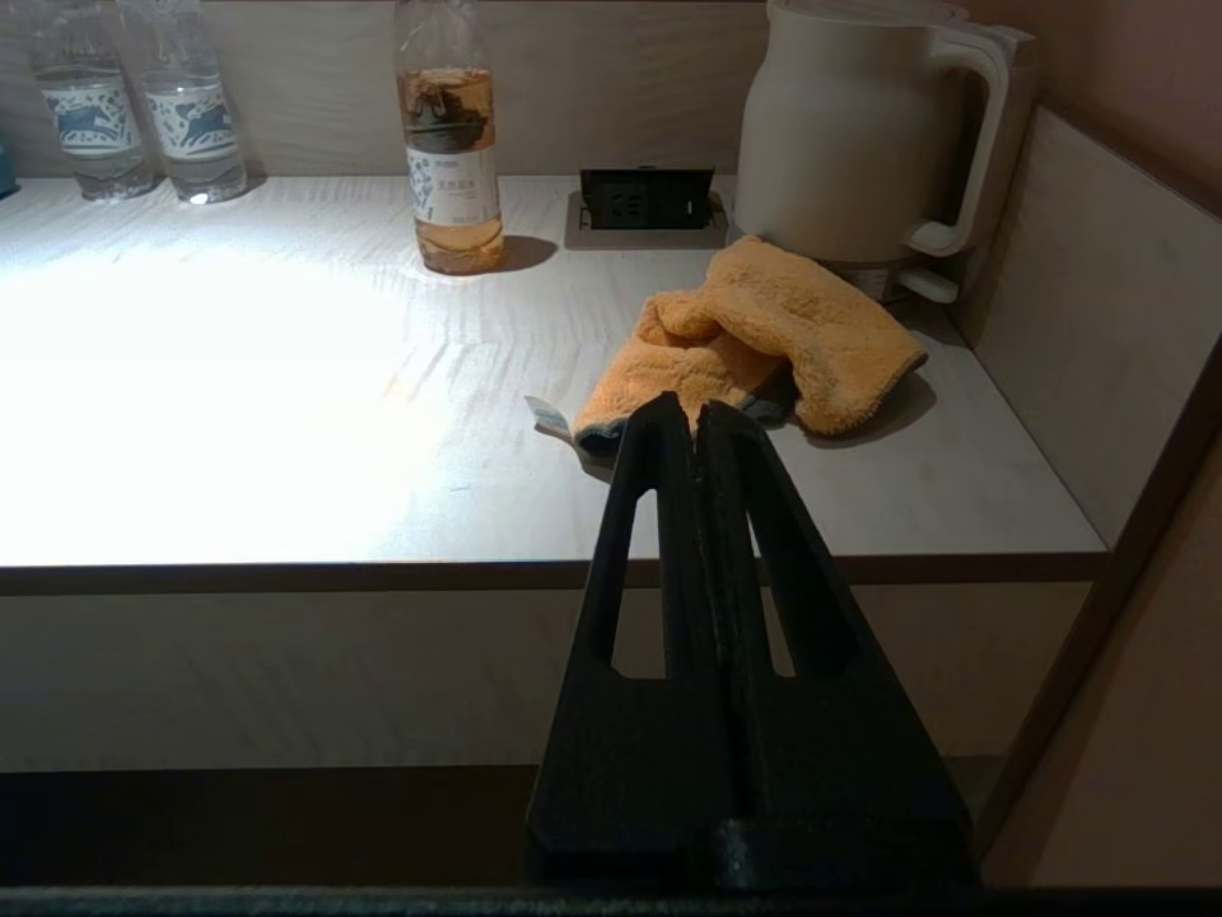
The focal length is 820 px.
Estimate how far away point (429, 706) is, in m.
0.429
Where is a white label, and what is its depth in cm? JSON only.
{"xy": [453, 176], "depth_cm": 56.1}
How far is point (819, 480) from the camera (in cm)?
41.8
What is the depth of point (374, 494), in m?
0.410
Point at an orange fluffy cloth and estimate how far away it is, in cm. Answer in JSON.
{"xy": [775, 316], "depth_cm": 44.1}
